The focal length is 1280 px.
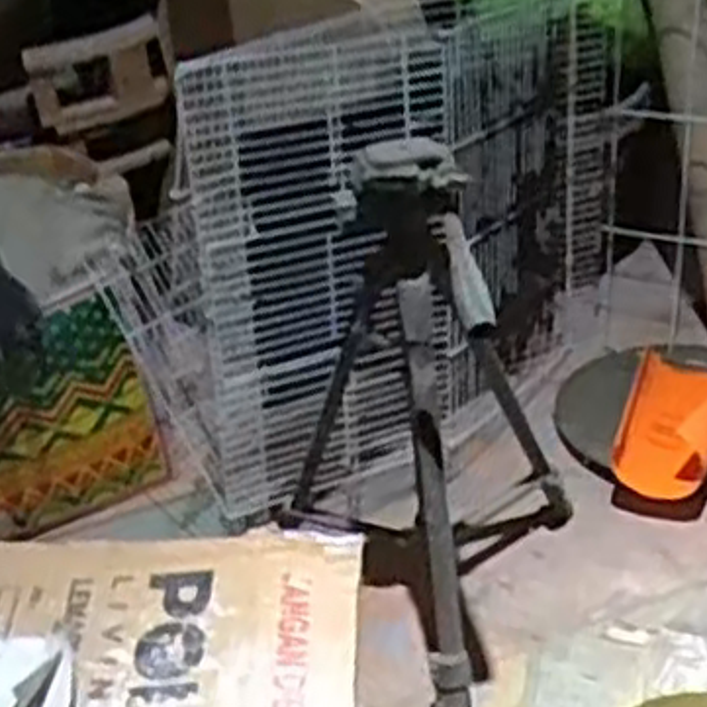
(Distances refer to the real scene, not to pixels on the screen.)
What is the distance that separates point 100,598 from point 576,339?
95.6cm

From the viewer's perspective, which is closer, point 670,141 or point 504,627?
point 504,627

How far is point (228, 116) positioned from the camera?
3.845 ft

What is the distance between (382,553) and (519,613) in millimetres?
155

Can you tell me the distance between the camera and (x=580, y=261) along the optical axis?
1579 mm

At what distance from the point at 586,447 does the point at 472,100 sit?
423 millimetres

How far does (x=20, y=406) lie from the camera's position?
1319mm

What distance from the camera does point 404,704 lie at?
4.183ft

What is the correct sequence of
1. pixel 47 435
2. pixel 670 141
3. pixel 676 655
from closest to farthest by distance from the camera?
pixel 676 655 → pixel 47 435 → pixel 670 141

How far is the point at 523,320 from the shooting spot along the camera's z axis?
5.161 feet

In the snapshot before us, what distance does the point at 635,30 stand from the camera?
150.4cm

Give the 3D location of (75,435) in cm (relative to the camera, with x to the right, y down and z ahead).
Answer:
(-29.6, 8.9, 138.2)

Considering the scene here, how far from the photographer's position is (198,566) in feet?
2.621

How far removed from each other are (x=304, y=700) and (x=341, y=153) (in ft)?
2.047

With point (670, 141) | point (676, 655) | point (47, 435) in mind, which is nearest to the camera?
point (676, 655)

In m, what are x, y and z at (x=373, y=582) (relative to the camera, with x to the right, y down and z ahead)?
(0.021, 0.241, 1.337)

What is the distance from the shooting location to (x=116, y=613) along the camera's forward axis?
778mm

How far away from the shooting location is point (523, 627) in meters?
1.293

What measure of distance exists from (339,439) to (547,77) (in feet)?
1.529

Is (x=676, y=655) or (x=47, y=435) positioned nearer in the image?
(x=676, y=655)

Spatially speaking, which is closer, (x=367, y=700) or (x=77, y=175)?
(x=367, y=700)

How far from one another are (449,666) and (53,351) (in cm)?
50.7

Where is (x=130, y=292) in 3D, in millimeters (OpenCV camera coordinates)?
(-228, -61, 1332)
